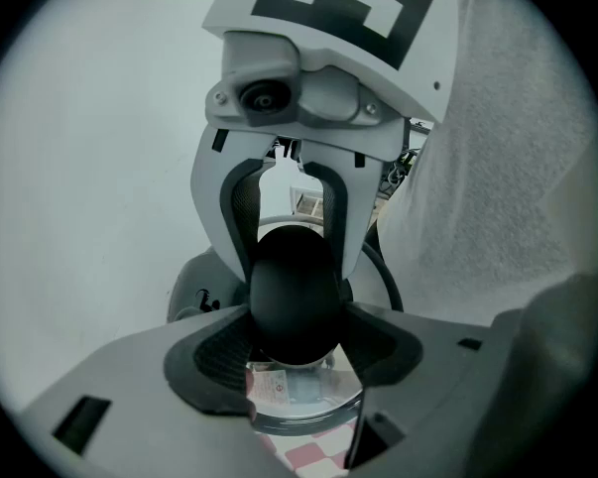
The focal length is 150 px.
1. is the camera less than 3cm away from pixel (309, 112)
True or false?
false
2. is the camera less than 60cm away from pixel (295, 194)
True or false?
false
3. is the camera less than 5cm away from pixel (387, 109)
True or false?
false
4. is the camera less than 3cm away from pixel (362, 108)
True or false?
false
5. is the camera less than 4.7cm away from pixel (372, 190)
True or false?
false
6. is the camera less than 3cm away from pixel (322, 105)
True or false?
false
